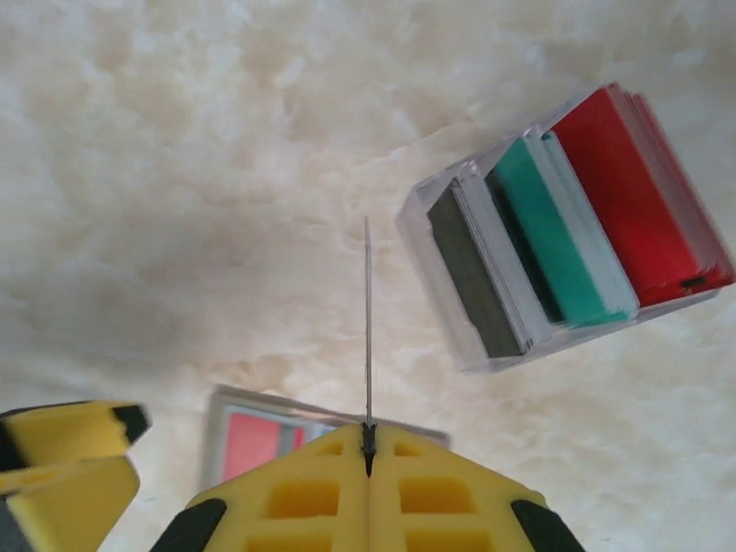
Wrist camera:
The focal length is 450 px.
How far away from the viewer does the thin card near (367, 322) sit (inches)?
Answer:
Roughly 11.1 inches.
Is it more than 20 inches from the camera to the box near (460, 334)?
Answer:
No.
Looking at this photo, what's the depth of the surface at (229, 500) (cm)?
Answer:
Roughly 6.3 centimeters.
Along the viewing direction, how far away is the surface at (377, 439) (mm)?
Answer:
Roughly 83 millimeters.
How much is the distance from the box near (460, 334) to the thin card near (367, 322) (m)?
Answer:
Roughly 0.057 meters.
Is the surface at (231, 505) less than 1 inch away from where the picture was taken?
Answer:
No.
